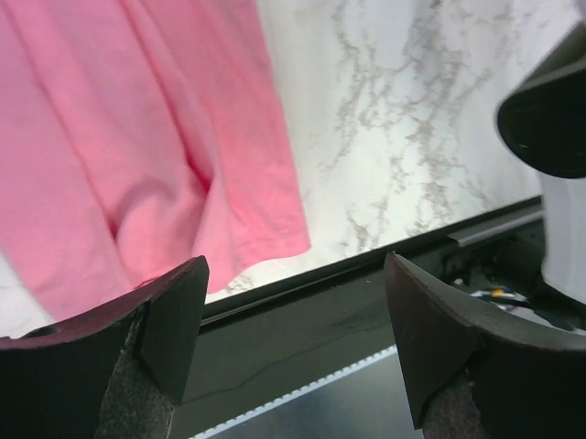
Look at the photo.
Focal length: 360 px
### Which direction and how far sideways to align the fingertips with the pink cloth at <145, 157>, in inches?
Left: 4.4 inches.

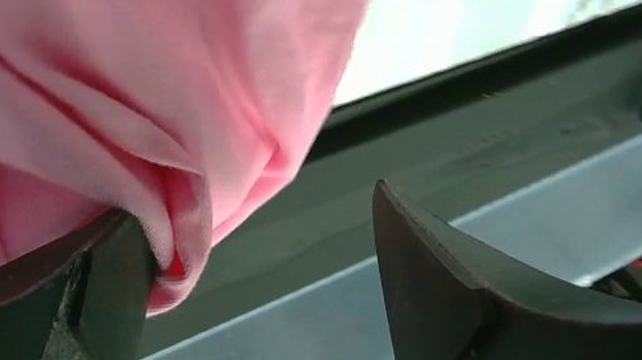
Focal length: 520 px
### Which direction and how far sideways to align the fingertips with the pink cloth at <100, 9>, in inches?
Left: 1.5 inches.

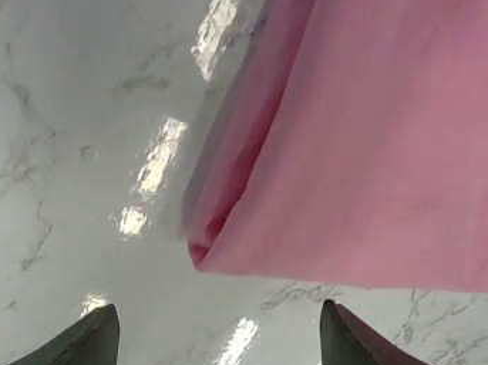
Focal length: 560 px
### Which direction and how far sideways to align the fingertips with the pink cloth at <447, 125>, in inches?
Right: 3.1 inches.

